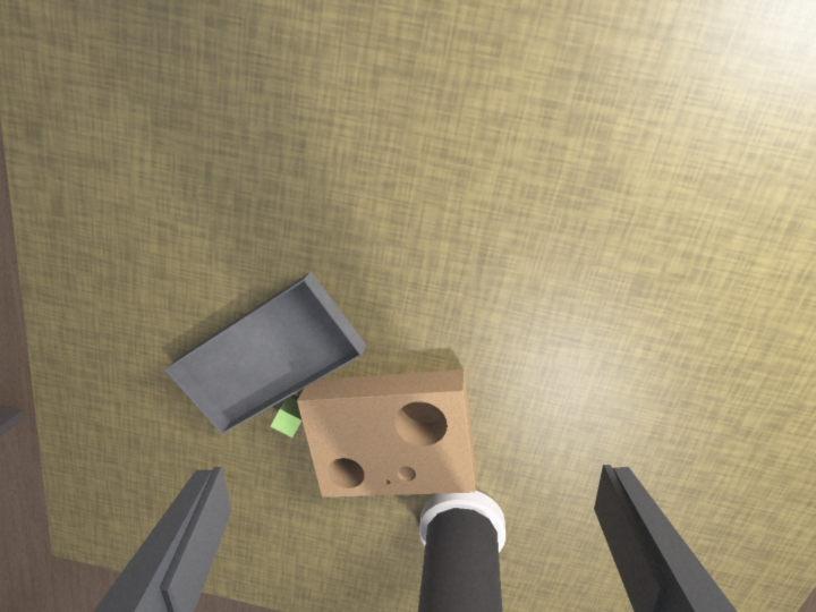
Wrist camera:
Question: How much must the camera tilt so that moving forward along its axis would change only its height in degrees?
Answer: 24 deg

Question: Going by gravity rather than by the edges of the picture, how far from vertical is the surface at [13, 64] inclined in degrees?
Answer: 90 deg

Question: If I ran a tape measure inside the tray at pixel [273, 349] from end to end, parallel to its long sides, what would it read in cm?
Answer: 17.5cm

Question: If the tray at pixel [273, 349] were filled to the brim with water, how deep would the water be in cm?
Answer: 1.9cm

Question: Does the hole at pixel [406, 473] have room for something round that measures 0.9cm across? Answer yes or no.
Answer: yes

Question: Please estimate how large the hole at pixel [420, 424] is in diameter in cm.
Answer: 4.8cm

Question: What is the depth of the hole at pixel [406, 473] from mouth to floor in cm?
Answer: 0.6cm

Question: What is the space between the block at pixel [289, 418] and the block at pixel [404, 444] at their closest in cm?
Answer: 0.7cm

